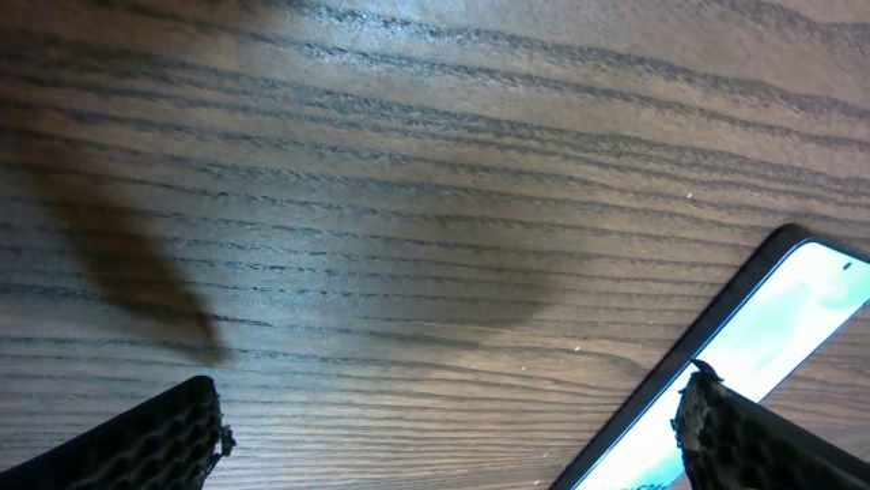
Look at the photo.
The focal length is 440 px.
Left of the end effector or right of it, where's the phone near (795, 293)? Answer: right
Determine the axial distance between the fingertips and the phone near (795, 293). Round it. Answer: about 6cm
